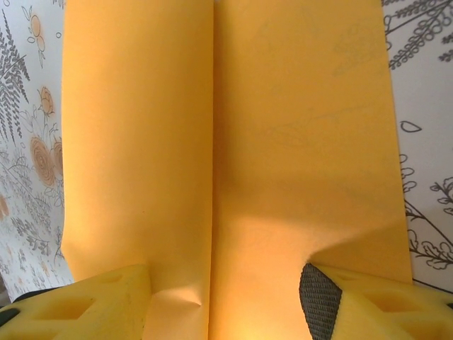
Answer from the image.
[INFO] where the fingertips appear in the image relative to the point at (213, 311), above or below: above
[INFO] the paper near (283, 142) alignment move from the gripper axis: 16 millimeters right; 43 millimeters up
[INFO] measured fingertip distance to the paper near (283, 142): 48 millimeters
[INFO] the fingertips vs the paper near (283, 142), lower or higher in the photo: lower
